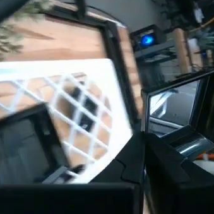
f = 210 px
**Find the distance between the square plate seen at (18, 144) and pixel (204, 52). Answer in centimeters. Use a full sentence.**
The estimated distance from pixel (204, 52) to the square plate seen at (18, 144) is 211.3 cm.

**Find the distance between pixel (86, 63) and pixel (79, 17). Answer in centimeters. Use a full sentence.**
The estimated distance from pixel (79, 17) to pixel (86, 63) is 27.7 cm.

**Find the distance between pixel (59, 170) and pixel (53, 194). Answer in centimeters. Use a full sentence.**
The estimated distance from pixel (53, 194) to pixel (59, 170) is 15.4 cm.

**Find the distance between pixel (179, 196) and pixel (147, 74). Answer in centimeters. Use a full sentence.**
The estimated distance from pixel (147, 74) to pixel (179, 196) is 248.2 cm.

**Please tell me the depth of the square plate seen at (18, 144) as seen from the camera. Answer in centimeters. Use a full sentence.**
From the viewpoint of this photo, the square plate seen at (18, 144) is 16.4 cm away.

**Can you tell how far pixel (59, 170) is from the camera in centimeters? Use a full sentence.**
The distance between the lens and pixel (59, 170) is 18.1 cm.

